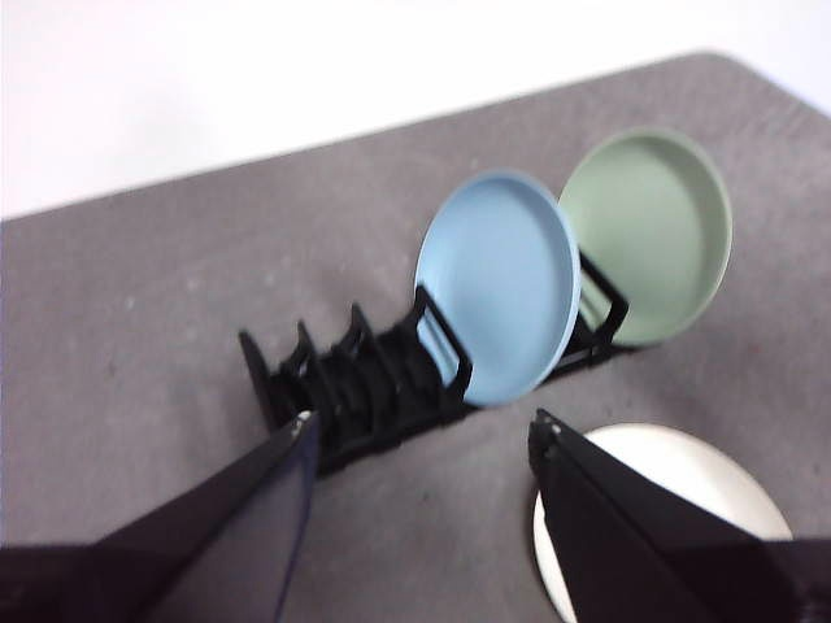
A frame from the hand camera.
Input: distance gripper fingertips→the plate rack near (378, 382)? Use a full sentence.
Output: From the fingertips, the distance to the plate rack near (378, 382) comes to 16.7 inches.
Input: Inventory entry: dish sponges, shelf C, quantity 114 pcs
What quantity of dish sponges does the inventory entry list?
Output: 114 pcs
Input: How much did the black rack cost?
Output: The photo can't show that.
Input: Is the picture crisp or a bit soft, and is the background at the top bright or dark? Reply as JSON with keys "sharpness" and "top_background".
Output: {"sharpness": "a bit soft", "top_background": "bright"}
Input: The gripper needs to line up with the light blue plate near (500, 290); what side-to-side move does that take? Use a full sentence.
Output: The side offset from the fingertips to the light blue plate near (500, 290) works out to 2.7 inches to the right.
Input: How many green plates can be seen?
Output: One.
